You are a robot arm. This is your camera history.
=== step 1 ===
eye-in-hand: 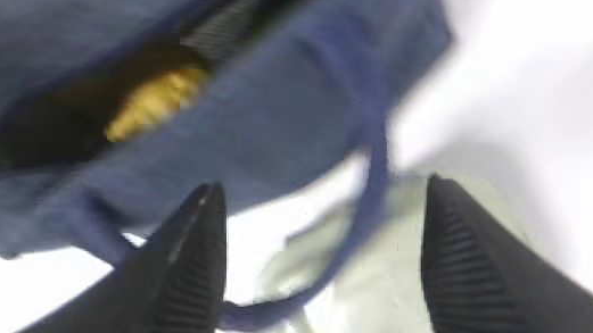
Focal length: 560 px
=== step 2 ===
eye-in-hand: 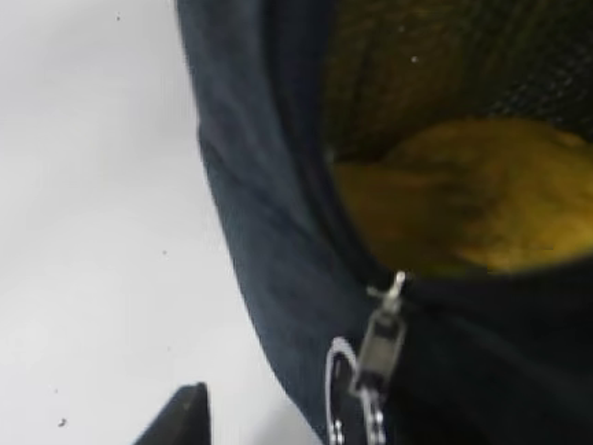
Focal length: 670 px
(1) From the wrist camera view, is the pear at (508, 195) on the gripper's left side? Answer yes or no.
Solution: No.
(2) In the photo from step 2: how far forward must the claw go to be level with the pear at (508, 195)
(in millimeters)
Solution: 31 millimeters.
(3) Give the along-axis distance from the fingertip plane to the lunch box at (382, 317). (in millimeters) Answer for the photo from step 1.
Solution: 111 millimeters.
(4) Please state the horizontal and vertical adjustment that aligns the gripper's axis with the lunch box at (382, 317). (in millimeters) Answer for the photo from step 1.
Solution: 32 millimeters to the right / 141 millimeters down.
